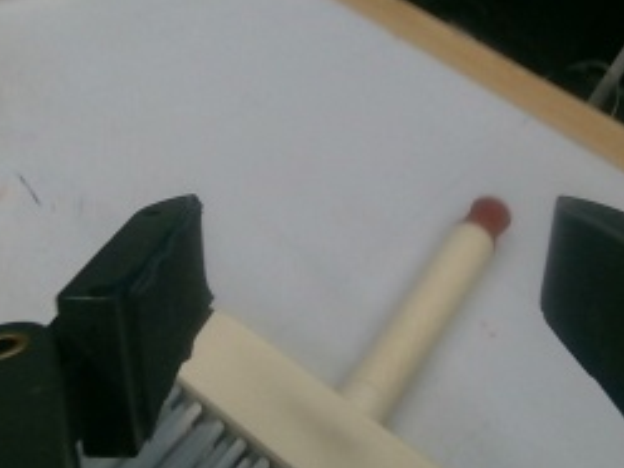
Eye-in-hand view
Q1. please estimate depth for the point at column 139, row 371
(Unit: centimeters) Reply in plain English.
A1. The estimated depth of the point at column 139, row 371 from the camera is 7.2 cm.

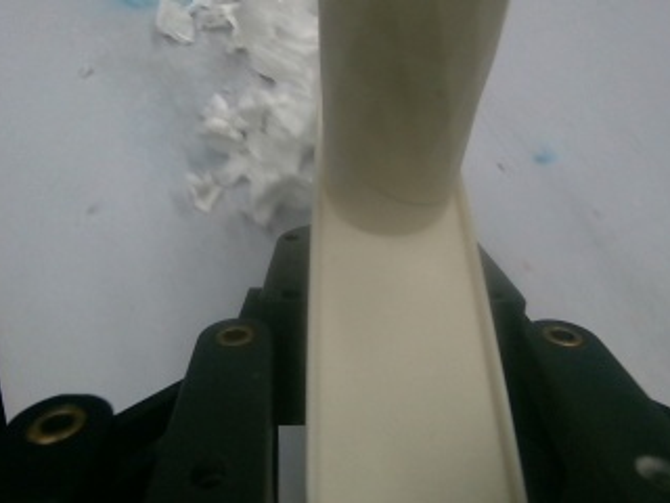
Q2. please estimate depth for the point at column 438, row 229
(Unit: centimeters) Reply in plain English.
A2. The estimated depth of the point at column 438, row 229 from the camera is 9.0 cm.

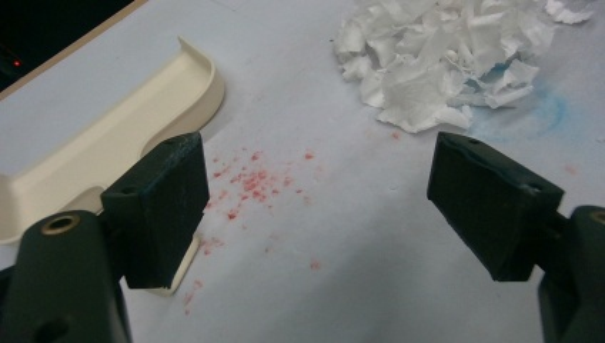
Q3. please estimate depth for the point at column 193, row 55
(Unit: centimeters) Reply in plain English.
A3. The estimated depth of the point at column 193, row 55 from the camera is 24.3 cm.

